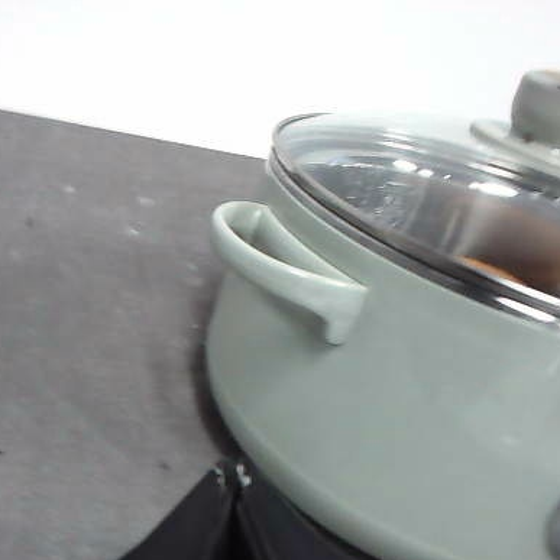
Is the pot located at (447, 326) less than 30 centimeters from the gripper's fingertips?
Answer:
Yes.
